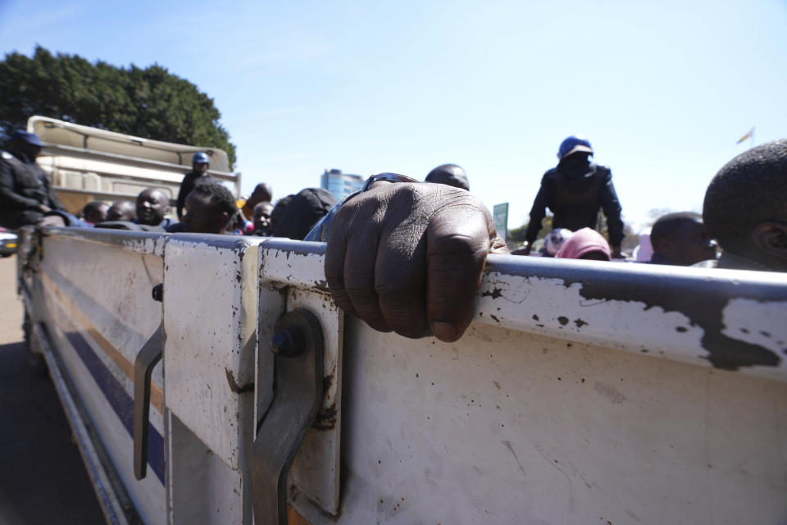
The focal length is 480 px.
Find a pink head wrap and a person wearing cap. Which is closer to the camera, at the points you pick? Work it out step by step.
Pink head wrap: at (583, 244), depth ≈ 231.7 cm
Person wearing cap: at (576, 195), depth ≈ 350.0 cm
Comparison: 231.7 < 350.0
Closer: pink head wrap
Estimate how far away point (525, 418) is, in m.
0.782
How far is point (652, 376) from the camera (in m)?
0.698
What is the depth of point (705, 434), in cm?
66.9
